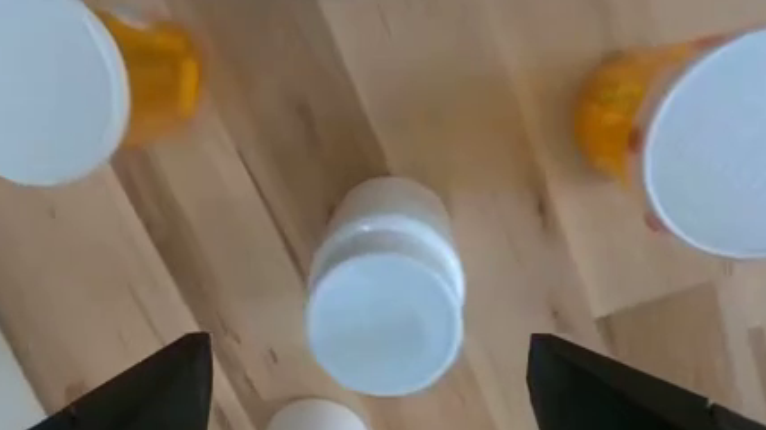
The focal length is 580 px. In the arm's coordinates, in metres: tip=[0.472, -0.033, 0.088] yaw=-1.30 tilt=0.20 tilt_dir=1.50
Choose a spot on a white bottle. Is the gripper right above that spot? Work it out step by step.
White bottle: at (385, 292)
Where the gripper would land: (386, 313)
Error right in the picture ≈ -0.001 m
Error up in the picture ≈ 0.005 m
Picture right, in the arm's axes = (cos(yaw), sin(yaw)) = (cos(-1.30), sin(-1.30)) = (0.267, -0.964)
Picture up, in the arm's axes = (-sin(yaw), cos(yaw)) = (0.964, 0.267)
Move = error right * picture right + error up * picture up = -0.001 * (0.267, -0.964) + 0.005 * (0.964, 0.267) = (0.005, 0.002) m
Target = tip + move = (0.472, -0.033) + (0.005, 0.002) = (0.477, -0.031) m
Distance to move = sqrt(0.005^2 + 0.002^2) = 0.005 m
Lined up (within 0.02 m)? 0.005 < 0.02, so yes
